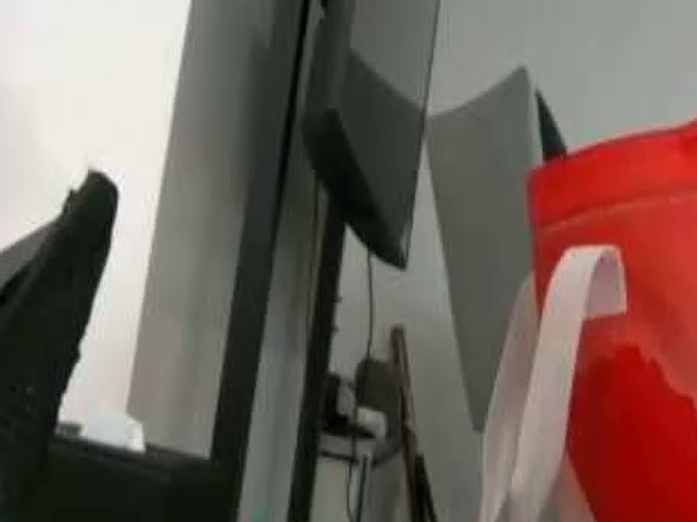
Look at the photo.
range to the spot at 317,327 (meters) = 1.495
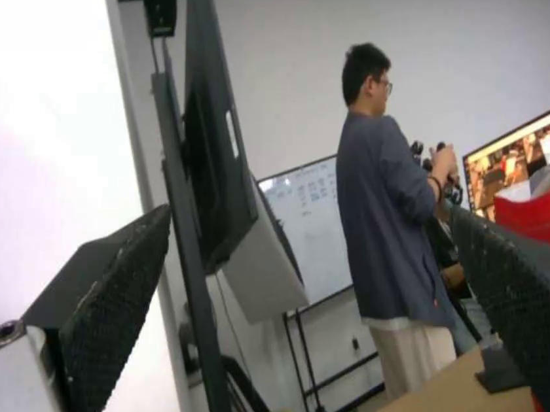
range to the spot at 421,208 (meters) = 1.125
